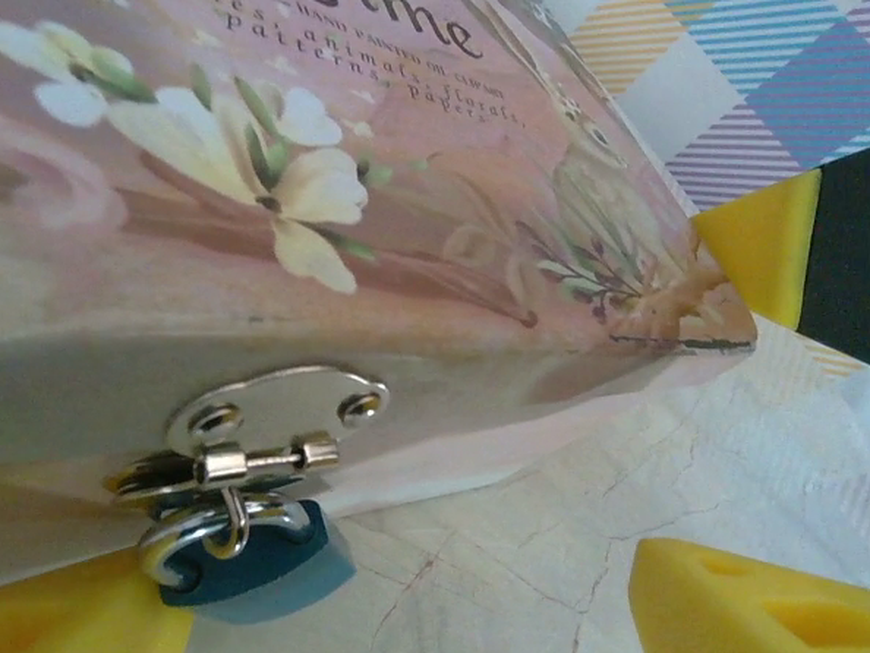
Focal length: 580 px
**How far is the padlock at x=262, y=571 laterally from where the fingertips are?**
My estimate is 2.1 cm left.

